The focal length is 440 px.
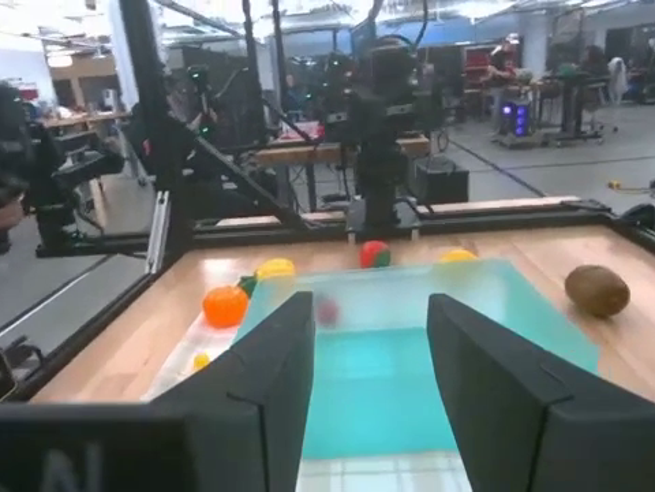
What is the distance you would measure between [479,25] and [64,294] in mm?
4794

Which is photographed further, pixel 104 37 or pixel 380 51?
pixel 104 37

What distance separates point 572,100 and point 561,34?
0.736 m

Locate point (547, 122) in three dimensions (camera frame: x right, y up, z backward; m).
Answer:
(2.638, 1.477, -5.229)

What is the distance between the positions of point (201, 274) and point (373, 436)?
0.432m

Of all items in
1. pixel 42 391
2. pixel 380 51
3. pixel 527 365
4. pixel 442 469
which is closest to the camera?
pixel 527 365

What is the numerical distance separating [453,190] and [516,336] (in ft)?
8.843

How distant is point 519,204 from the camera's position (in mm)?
833

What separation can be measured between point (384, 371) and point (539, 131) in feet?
18.460

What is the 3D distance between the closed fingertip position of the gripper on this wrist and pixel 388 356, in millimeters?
334

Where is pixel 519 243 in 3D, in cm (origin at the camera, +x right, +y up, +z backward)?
(29.6, 0.3, -67.7)

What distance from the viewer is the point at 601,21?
4.813 m

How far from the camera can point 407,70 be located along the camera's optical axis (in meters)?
0.572

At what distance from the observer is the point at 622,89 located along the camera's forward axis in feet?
16.084

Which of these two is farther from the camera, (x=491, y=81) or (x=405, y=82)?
(x=491, y=81)

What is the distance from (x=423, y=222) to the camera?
2.518 ft

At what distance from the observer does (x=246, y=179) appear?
29.56 inches

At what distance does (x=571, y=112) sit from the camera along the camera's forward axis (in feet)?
16.799

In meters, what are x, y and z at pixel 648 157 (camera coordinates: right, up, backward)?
(3.230, 0.884, -4.361)

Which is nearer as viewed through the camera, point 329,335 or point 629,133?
point 329,335

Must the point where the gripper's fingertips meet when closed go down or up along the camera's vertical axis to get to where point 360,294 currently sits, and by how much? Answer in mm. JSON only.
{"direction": "down", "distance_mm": 33}

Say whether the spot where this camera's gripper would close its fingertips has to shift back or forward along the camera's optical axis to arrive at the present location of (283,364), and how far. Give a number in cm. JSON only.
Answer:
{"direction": "back", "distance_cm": 4.1}

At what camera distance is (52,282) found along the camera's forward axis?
3227 millimetres

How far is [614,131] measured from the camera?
5216mm

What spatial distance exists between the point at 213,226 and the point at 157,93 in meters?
0.254

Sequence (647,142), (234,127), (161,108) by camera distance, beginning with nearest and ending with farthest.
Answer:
(161,108)
(234,127)
(647,142)

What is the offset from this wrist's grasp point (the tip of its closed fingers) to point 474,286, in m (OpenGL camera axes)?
(0.141, -0.024, -0.351)
